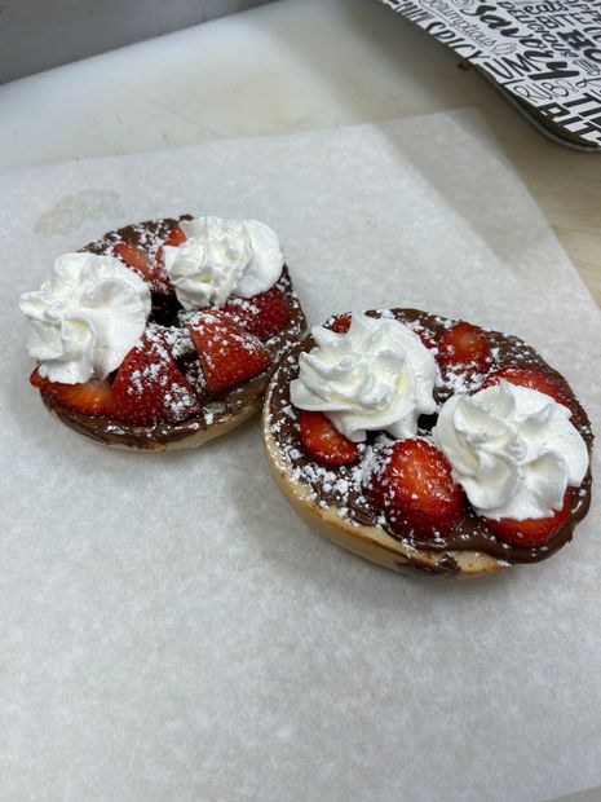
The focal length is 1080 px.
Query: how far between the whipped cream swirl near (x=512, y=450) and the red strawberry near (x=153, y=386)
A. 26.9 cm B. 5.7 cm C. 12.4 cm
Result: C
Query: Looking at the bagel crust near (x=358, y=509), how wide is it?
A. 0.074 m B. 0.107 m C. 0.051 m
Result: B
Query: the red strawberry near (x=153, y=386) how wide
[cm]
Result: 3.0 cm
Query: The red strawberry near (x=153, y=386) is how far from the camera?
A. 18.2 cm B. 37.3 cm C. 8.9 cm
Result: B
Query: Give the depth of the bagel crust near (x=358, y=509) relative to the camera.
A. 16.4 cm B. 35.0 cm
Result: B
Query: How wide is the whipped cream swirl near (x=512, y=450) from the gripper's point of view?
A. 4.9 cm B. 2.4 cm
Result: A
